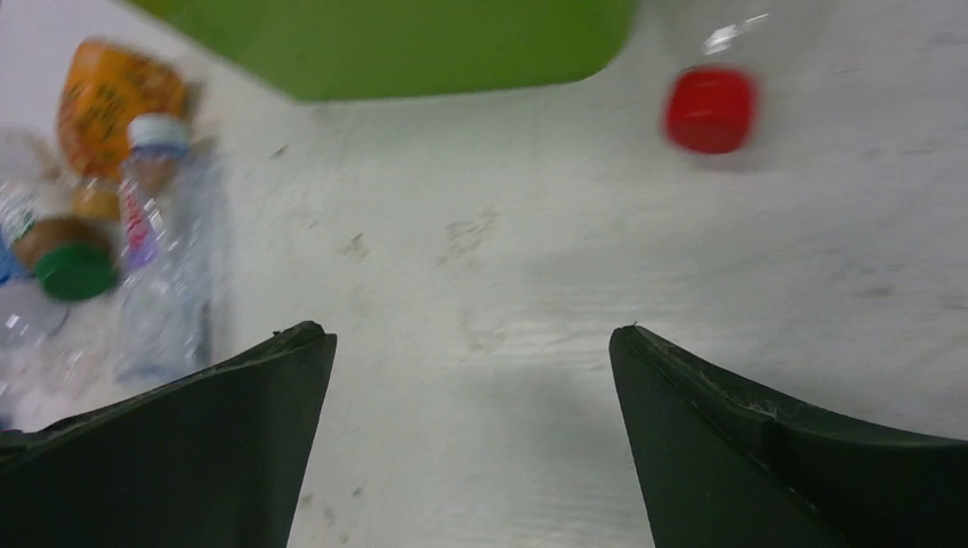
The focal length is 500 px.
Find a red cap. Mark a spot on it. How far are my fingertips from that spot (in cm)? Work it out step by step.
Where the fingertips would meet: pixel (470, 334), depth ≈ 14.9 cm
Red cap: pixel (710, 113), depth ≈ 17.2 cm
Ahead = object depth - fingertip depth = 17.2 - 14.9 = 2.3 cm
Right of the fingertips ≈ 8.3 cm
Down from the fingertips ≈ -7.4 cm
Total distance = √(ahead² + right² + down²) = √(2.3² + 8.3² + (-7.4)²) = 11.4 cm
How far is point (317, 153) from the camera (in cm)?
30.7
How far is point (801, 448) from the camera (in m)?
0.064
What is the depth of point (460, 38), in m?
0.222
